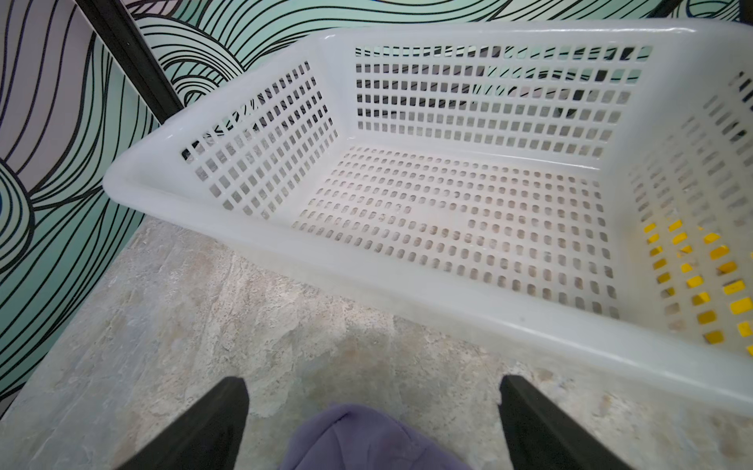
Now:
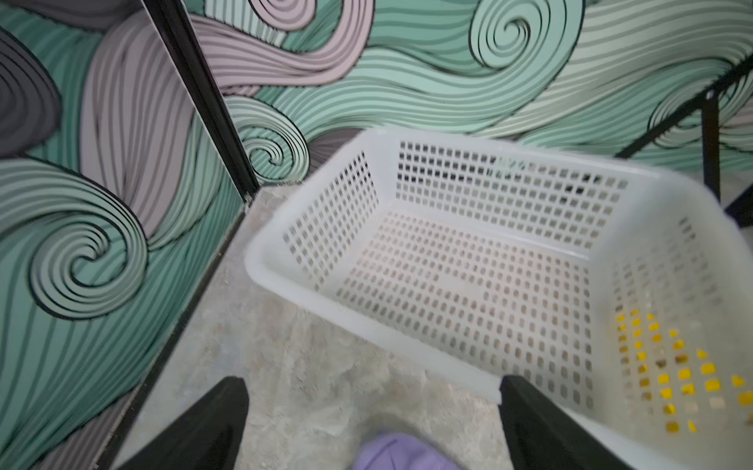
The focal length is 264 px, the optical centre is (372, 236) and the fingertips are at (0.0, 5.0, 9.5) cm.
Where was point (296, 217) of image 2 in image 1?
[202, 129]
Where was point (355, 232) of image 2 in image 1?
[305, 167]
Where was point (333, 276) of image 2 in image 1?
[276, 219]
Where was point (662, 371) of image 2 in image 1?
[728, 278]
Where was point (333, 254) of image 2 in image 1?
[273, 192]
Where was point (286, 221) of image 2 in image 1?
[186, 131]
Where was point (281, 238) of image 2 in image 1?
[178, 154]
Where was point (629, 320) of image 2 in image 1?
[663, 226]
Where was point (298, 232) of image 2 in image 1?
[209, 151]
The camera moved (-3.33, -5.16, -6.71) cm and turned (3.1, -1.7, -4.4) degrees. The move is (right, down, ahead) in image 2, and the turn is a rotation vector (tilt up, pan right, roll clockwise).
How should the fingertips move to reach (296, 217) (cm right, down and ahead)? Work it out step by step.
Same point in image 1: (202, 129)
Lens distortion: small
Corrected for the turn = (202, 129) rotated by (-3.1, 1.7, 4.4) degrees = (224, 135)
Parallax in y = 135 - 217 = -82 px
Pixels from centre = 135 - 236 = -101 px
Depth = (focal length × move down - pixels from centre × move ahead) / parallax = (264 × (-5.16) - (-101) × (-6.71)) / (-82) = (-1362.24 - 677.71) / (-82) = -2039.95 / (-82) = 24.9 cm
Right of the camera = (x - centre x) × depth / focal length = (296 - 372) × 24.9 / 264 = -7.2 cm
Down from the camera = (y - centre y) × depth / focal length = (217 - 236) × 24.9 / 264 = -1.8 cm
Offset = (right, down, depth) - fingertips = (-7.2, -1.8, 24.9) - (0.0, 5.0, 9.5) = (-7.2, -6.8, 15.4) cm
Between the fingers? no
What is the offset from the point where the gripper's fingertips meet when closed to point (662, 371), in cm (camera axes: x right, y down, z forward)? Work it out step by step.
Same point in image 1: (728, 278)
Lens distortion: small
Corrected for the turn = (728, 278) rotated by (-3.1, 1.7, 4.4) degrees = (751, 324)
Parallax in x = 751 - 662 = 89 px
Pixels from centre = 751 - 372 = 379 px
Depth = (focal length × move right - pixels from centre × move ahead) / parallax = (264 × (-3.33) - 379 × (-6.71)) / 89 = (-879.12 - (-2543.09)) / 89 = 1663.97 / 89 = 18.7 cm
Right of the camera ≈ 20.7 cm
Down from the camera ≈ 9.0 cm
Offset = (right, down, depth) - fingertips = (20.7, 9.0, 18.7) - (0.0, 5.0, 9.5) = (20.7, 4.0, 9.2) cm
Between the fingers? no
